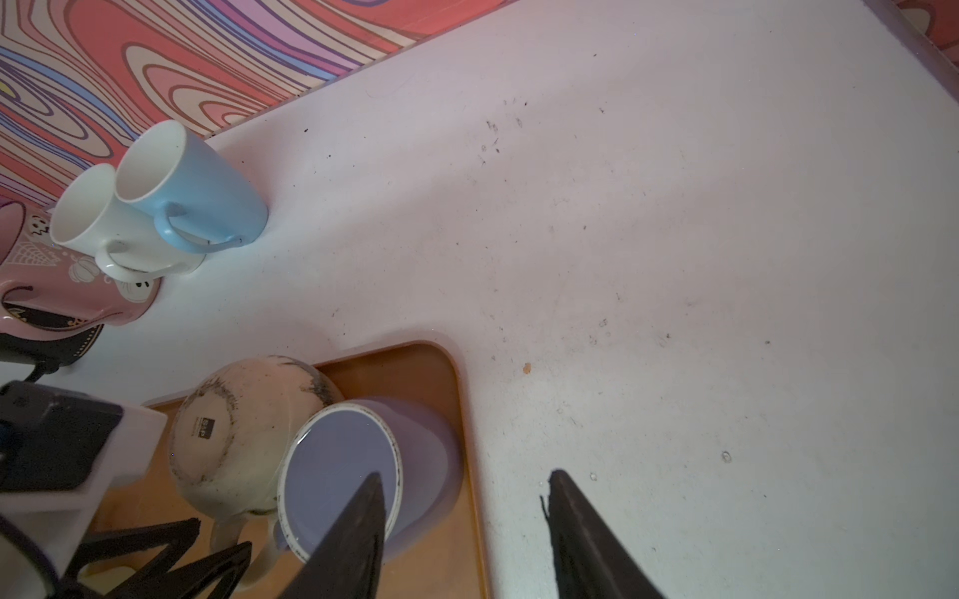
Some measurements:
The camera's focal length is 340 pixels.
Prompt: Is the white mug near (101, 227) positioned less than 20 cm from the arm's fingertips? Return a boolean.
Response: false

Prompt: In the wrist camera image, does the gripper need to move up or down to point straight at the blue mug near (178, 181)?
Response: It has to go up to point at the blue mug near (178, 181).

Prompt: Is the gap between the fingertips and the cream mug near (238, 423) smaller than 44 cm? Return a boolean.
Response: true

Prompt: How far apart sideways are the gripper tips and the blue mug near (178, 181), and in what direction, in cm?
Response: Estimate: 25.3 cm left.

